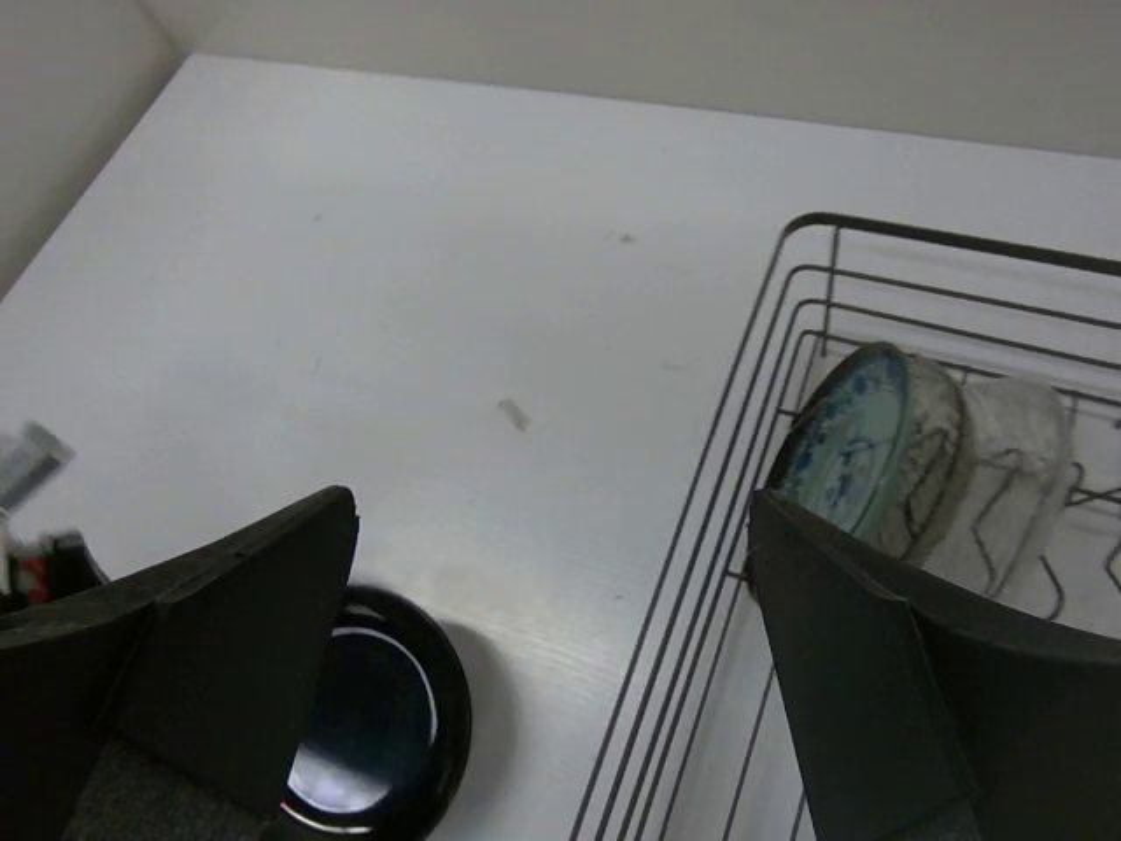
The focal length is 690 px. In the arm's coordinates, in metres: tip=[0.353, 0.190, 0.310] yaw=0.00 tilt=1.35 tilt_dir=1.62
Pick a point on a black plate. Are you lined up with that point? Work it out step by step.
Black plate: at (379, 763)
Going straight down, the gripper lands at: (671, 667)
Offset right in the image ≈ -0.175 m
Offset up in the image ≈ -0.052 m
Image right, in the arm's axes = (cos(yaw), sin(yaw)) = (cos(0.00), sin(0.00)) = (1.000, 0.000)
Image up, in the arm's axes = (-sin(yaw), cos(yaw)) = (0.000, 1.000)
Move = offset right × image right + offset up × image up = -0.175 × (1.000, 0.000) + (-0.052) × (0.000, 1.000) = (-0.175, -0.052) m
New position = tip + move = (0.353, 0.190) + (-0.175, -0.052) = (0.178, 0.138) m
Length of the move = √((-0.175)² + (-0.052)²) = 0.183 m
Lined up (within 0.02 m)? 0.183 ≥ 0.02, so no
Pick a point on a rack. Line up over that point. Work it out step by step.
Rack: at (990, 307)
Going straight down, the gripper lands at: (671, 667)
Offset right in the image ≈ 0.226 m
Offset up in the image ≈ 0.223 m
Image right, in the arm's axes = (cos(yaw), sin(yaw)) = (cos(0.00), sin(0.00)) = (1.000, 0.000)
Image up, in the arm's axes = (-sin(yaw), cos(yaw)) = (0.000, 1.000)
Move = offset right × image right + offset up × image up = 0.226 × (1.000, 0.000) + 0.223 × (0.000, 1.000) = (0.226, 0.223) m
New position = tip + move = (0.353, 0.190) + (0.226, 0.223) = (0.579, 0.413) m
Length of the move = √(0.226² + 0.223²) = 0.317 m
Lined up already (within 0.02 m)? 0.317 ≥ 0.02, so no
